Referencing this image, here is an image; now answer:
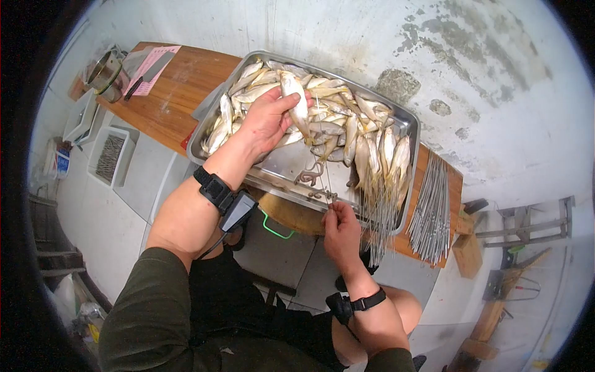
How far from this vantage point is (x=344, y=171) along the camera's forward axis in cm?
51.3

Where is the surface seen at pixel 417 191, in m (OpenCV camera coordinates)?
(0.362, 0.015, 0.626)

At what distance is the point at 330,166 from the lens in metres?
0.49

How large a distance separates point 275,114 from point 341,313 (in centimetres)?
40.1

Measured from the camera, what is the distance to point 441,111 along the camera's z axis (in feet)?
1.57

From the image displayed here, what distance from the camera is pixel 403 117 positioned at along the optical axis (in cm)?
56.8

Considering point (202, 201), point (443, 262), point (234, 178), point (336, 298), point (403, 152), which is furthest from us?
point (443, 262)

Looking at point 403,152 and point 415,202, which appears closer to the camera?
point 403,152

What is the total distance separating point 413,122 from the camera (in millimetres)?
535

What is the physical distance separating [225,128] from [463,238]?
1.44m

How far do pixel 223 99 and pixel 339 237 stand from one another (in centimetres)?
45.4

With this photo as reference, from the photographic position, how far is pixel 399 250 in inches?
22.28

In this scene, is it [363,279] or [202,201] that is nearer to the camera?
[202,201]

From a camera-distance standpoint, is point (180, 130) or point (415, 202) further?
point (415, 202)

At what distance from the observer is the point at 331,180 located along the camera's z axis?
490 mm

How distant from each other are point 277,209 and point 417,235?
18.73 inches

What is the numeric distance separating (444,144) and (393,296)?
1.886 feet

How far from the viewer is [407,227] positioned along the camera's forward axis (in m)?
0.59

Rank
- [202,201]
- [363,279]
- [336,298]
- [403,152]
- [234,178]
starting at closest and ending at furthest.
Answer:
[202,201], [234,178], [363,279], [336,298], [403,152]

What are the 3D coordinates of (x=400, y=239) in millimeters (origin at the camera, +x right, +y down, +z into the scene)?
(273, 175, 573)

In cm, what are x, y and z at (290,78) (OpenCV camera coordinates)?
(-5.0, -19.0, 29.1)

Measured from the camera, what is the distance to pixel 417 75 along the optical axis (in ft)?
1.34

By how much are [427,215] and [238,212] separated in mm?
614
